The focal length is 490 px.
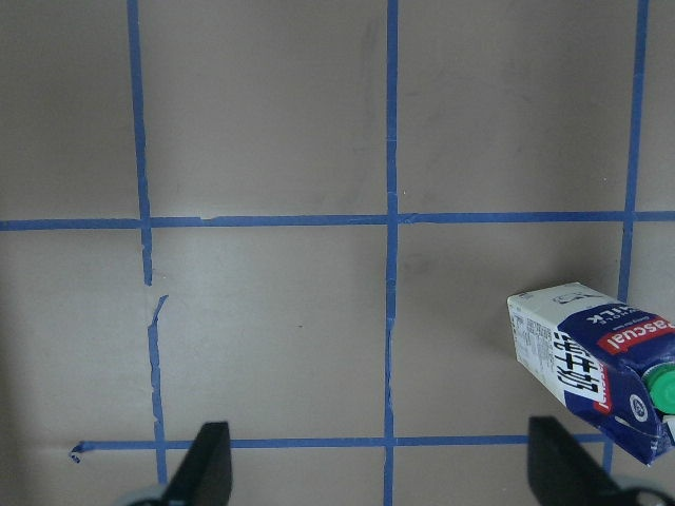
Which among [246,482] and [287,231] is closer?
[287,231]

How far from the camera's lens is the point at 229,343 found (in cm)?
50.6

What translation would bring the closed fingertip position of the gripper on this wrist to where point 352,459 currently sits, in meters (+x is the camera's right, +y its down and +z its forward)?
(0.003, 0.164, 0.369)

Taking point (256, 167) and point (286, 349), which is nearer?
point (256, 167)

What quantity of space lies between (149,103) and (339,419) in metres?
0.371

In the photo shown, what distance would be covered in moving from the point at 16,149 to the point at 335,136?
0.309m

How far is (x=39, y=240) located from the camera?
0.485 metres

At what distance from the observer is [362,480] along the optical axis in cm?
53.3

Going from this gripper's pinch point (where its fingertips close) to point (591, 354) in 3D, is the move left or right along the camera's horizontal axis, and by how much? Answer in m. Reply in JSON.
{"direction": "right", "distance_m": 0.170}

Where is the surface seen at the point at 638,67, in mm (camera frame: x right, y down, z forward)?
(288, -179, 467)

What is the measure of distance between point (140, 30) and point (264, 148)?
6.12 inches

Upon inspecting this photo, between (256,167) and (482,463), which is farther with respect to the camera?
(482,463)

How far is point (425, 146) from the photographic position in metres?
0.477

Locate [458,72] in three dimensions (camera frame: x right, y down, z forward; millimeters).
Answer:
(113, -174, 465)

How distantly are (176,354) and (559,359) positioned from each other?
365mm

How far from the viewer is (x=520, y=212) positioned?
489 millimetres

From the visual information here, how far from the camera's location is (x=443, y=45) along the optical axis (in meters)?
0.461

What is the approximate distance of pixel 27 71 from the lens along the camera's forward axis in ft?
1.505

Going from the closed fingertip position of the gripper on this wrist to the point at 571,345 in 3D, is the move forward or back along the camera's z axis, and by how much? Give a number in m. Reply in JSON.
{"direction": "forward", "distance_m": 0.225}

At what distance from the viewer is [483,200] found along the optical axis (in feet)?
1.596

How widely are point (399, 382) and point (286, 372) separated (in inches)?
4.69

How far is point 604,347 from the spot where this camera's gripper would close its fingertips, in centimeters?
25.0

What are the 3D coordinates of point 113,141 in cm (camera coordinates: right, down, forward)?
(-21.7, -10.9, 47.1)

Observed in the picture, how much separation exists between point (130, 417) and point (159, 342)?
91 mm

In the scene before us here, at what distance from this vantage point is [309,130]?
0.472 meters
